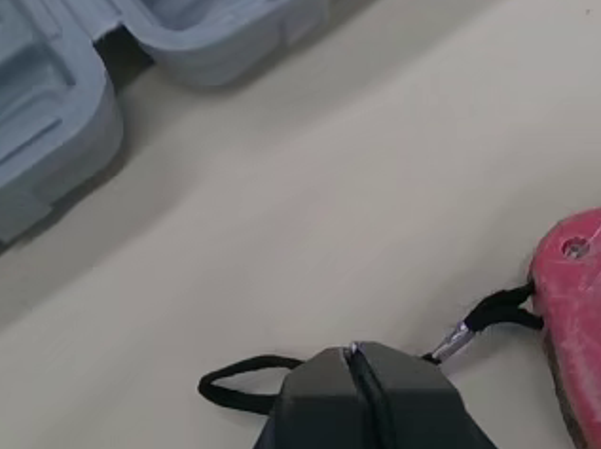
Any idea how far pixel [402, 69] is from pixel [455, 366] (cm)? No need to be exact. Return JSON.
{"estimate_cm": 7}
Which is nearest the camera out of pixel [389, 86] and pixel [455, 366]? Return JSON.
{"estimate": "pixel [455, 366]"}
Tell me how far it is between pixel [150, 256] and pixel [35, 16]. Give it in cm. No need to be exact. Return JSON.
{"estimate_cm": 6}
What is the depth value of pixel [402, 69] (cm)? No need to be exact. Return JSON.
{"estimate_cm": 18}
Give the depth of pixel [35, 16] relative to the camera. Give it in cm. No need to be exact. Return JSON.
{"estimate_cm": 17}
